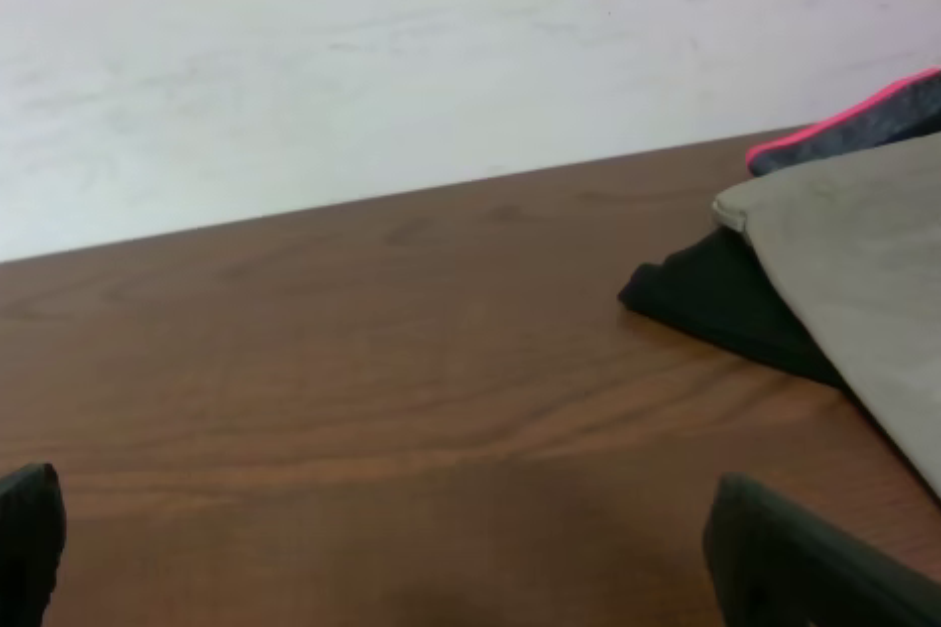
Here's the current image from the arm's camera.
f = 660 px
Align with the grey cloth at (889,228): left or right?
Answer:
Pretty sure it's right.
Would the gripper still be short of the grey cloth at (889,228) after advancing 100 mm in the direction it points? Yes or no?
Answer:
Yes
